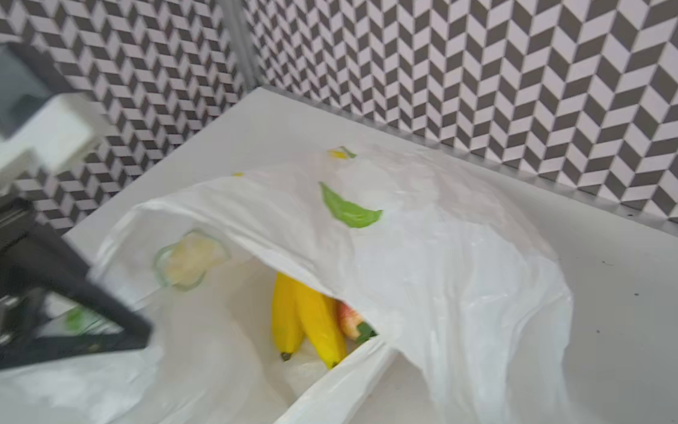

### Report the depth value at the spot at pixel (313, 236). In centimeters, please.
24.3 cm.

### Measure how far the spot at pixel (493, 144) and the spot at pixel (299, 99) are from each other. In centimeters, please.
35.1 cm.

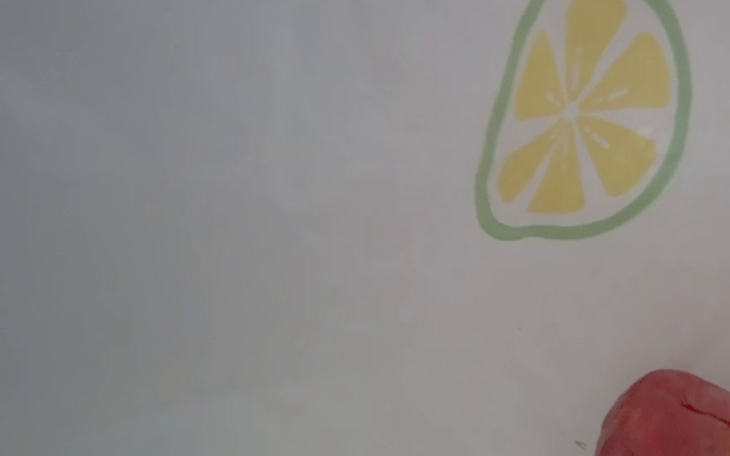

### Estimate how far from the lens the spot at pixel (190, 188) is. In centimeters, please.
33.0 cm.

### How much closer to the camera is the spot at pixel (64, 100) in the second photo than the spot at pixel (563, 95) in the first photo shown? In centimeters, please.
12.4 cm.

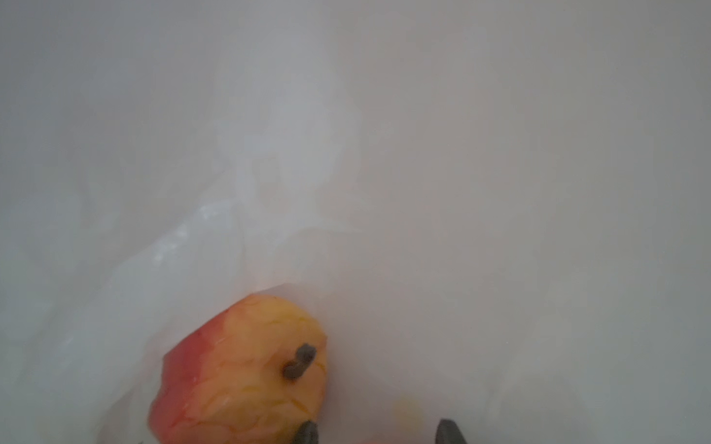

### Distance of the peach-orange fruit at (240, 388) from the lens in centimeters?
8.9 cm.

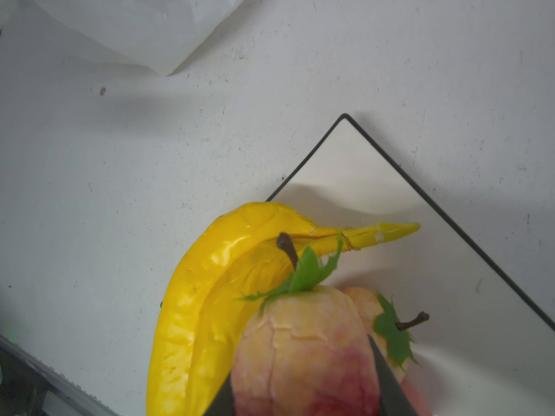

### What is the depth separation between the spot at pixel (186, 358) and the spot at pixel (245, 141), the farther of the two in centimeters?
8.0 cm.

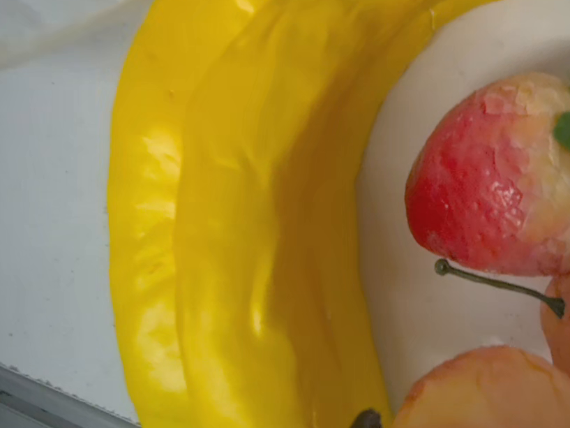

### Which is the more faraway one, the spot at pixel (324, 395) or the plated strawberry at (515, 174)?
The spot at pixel (324, 395).

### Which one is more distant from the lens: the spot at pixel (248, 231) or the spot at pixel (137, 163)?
The spot at pixel (137, 163).

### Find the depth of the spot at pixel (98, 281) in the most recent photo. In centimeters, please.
28.2 cm.

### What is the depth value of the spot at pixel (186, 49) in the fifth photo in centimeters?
13.9 cm.

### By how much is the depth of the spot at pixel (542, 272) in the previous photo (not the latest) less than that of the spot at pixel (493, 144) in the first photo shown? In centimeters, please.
43.9 cm.

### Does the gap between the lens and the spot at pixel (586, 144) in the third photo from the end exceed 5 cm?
Yes.

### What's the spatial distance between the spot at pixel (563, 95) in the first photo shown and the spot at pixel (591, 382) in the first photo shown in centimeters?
27.6 cm.

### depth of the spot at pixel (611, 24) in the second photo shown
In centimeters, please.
20.3 cm.

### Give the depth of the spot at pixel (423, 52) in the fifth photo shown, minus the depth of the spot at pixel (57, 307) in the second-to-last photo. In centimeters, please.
-13.2 cm.

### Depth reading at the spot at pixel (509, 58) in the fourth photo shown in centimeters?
14.4 cm.

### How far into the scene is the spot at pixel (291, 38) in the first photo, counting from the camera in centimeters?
68.7 cm.

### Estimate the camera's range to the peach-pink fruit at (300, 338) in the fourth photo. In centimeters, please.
6.6 cm.

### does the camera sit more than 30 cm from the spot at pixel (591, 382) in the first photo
Yes.

